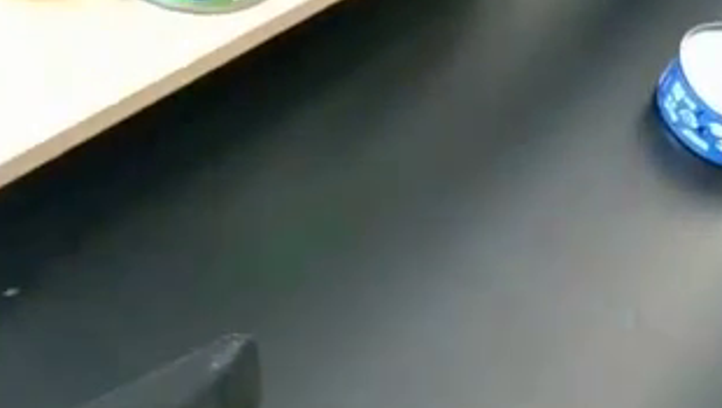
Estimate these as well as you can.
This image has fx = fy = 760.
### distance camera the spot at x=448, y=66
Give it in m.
0.408 metres.

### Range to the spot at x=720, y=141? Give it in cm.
37.7 centimetres.

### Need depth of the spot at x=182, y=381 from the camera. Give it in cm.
9.0 centimetres.

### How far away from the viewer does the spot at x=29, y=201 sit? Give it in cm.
32.9 centimetres.

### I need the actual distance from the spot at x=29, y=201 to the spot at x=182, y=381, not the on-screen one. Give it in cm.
26.6 centimetres.

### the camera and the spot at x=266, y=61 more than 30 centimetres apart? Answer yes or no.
Yes.

